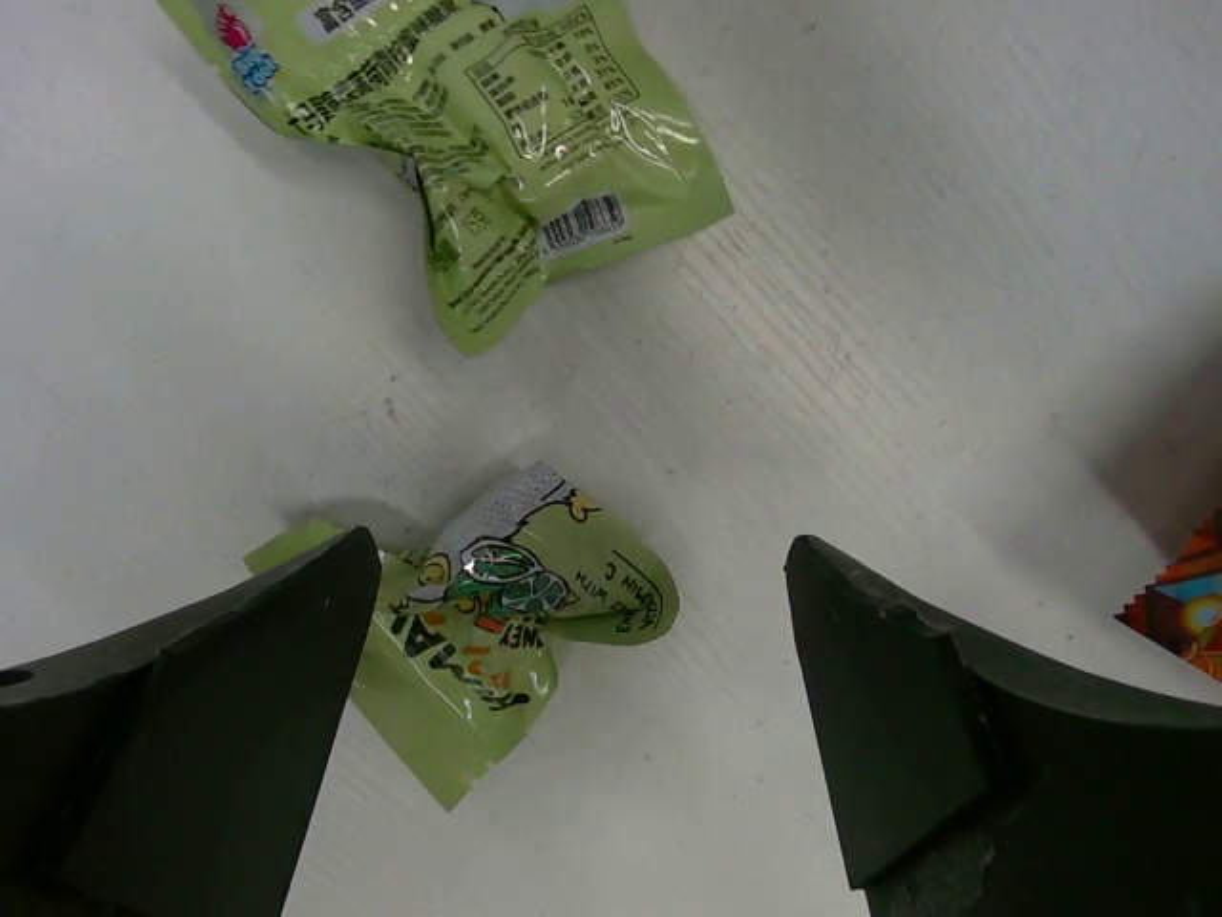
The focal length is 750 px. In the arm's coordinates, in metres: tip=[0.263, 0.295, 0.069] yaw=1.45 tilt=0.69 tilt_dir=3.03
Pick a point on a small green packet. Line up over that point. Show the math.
Small green packet: at (537, 568)
Going straight down, the gripper lands at: (586, 518)
Gap right in the image ≈ -0.011 m
Gap up in the image ≈ -0.009 m
Image right, in the arm's axes = (cos(yaw), sin(yaw)) = (cos(1.45), sin(1.45)) = (0.121, 0.993)
Image up, in the arm's axes = (-sin(yaw), cos(yaw)) = (-0.993, 0.121)
Move = gap right * image right + gap up * image up = -0.011 * (0.121, 0.993) + (-0.009) * (-0.993, 0.121) = (0.008, -0.012) m
Goal = tip + move = (0.263, 0.295) + (0.008, -0.012) = (0.271, 0.283) m
Length of the move = sqrt(0.008^2 + (-0.012)^2) = 0.014 m
Lined up before the move (within 0.02 m)? 0.014 < 0.02, so yes
